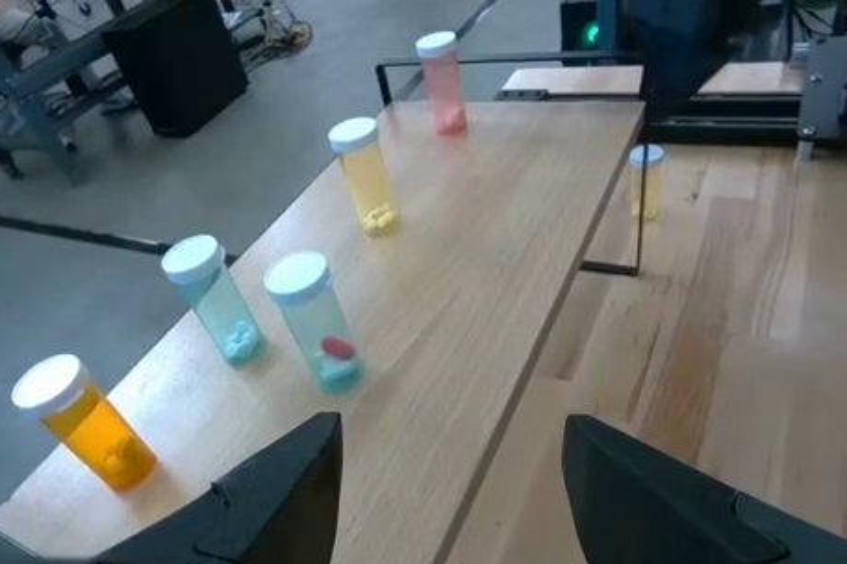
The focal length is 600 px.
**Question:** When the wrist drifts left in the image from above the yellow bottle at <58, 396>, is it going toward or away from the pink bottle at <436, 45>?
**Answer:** away from

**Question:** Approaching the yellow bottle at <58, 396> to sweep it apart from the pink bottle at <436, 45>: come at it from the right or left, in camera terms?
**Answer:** right

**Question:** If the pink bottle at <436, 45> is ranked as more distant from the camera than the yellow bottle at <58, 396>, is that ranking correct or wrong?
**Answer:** correct

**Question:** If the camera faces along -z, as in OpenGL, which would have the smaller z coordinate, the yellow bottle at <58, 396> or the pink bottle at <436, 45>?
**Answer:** the pink bottle

